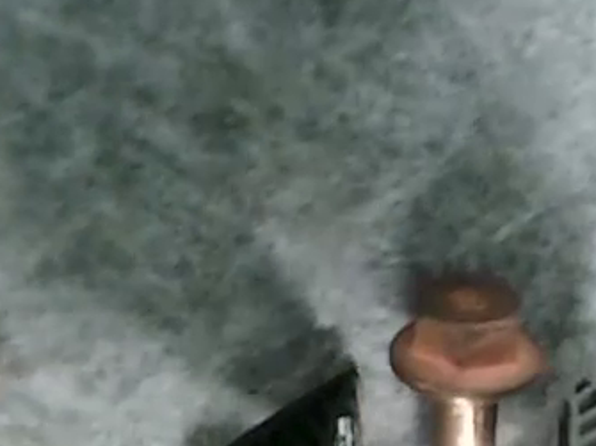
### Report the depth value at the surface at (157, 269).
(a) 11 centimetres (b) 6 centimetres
a

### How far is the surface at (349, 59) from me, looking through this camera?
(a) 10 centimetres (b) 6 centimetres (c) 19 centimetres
a

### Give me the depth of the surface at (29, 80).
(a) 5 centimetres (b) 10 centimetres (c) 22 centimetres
b

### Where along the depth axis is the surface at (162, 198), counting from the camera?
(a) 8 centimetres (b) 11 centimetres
b

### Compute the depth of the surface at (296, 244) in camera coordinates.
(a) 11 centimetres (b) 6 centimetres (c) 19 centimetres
a

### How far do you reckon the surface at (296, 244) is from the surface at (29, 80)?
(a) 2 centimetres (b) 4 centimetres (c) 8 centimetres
b

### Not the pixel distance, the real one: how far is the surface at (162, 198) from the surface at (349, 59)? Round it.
3 centimetres

